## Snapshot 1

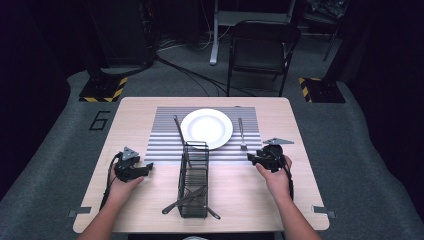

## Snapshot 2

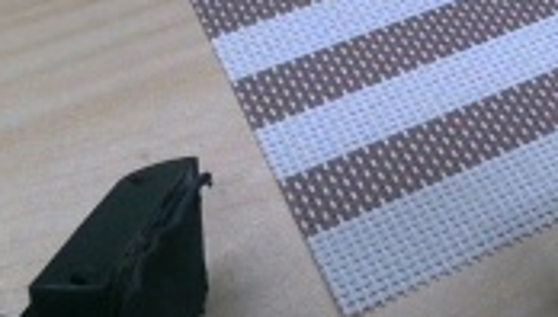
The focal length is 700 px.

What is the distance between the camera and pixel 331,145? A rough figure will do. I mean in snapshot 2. 0.12 m.
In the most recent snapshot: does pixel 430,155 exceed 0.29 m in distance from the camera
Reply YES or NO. NO.
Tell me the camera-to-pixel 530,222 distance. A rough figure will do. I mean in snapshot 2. 0.11 m.
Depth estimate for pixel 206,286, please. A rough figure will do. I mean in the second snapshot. 0.11 m.
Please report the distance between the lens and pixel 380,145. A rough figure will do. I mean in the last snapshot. 0.12 m.
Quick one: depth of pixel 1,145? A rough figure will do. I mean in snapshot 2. 0.13 m.
